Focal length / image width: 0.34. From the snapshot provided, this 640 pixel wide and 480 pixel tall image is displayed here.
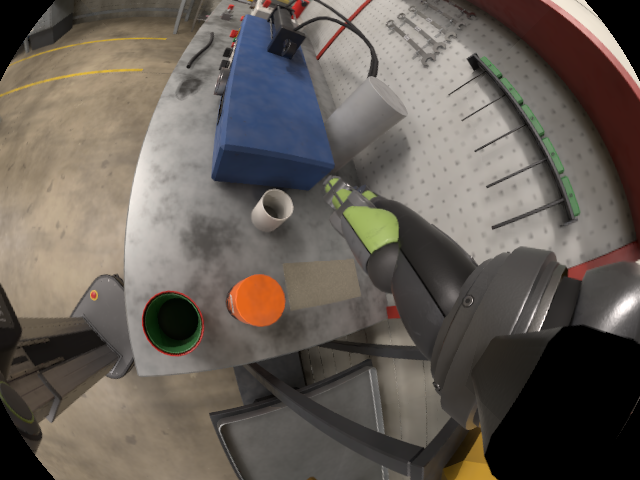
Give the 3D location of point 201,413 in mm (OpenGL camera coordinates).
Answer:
(-692, -1013, -830)

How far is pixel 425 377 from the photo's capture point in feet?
1.93

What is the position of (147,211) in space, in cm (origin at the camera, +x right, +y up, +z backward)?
(-35.3, 5.8, -33.9)

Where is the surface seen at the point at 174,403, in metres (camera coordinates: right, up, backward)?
(-0.825, -0.927, -0.768)

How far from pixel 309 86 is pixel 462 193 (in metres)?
0.54

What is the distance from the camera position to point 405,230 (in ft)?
0.29

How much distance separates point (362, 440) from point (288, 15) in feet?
4.05

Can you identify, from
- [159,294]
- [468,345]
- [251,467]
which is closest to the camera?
[468,345]

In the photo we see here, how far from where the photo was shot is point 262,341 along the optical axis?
0.40m

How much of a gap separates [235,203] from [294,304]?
265 millimetres

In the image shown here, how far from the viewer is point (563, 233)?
23.2 centimetres

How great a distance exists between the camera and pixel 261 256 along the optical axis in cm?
46.0

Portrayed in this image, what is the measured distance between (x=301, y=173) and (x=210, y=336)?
15.93 inches

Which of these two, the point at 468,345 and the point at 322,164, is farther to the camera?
the point at 322,164

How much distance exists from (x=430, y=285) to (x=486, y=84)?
623 mm

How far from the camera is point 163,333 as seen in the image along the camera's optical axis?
28.5 centimetres

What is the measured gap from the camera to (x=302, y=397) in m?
0.38

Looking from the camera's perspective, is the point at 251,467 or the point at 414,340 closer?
the point at 414,340

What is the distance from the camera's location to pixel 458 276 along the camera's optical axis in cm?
5.9

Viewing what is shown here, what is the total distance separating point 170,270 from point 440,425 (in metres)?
0.96

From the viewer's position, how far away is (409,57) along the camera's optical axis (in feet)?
1.63

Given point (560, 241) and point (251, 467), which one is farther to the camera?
point (251, 467)

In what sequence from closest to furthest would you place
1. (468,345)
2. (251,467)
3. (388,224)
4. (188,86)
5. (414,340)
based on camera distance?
(468,345) → (414,340) → (388,224) → (251,467) → (188,86)
